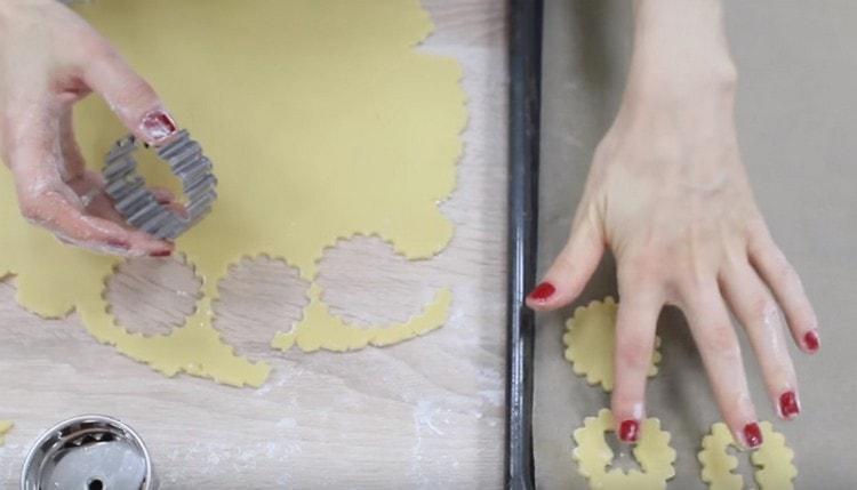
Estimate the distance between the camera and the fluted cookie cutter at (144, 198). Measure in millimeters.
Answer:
661 mm
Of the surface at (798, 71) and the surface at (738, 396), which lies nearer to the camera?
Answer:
the surface at (738, 396)
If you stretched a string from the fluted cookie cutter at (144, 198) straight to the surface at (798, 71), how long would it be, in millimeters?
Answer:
333 mm
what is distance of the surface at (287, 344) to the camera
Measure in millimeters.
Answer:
687 mm
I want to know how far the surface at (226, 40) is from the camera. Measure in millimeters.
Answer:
732 mm
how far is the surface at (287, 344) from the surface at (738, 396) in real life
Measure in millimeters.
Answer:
206 mm
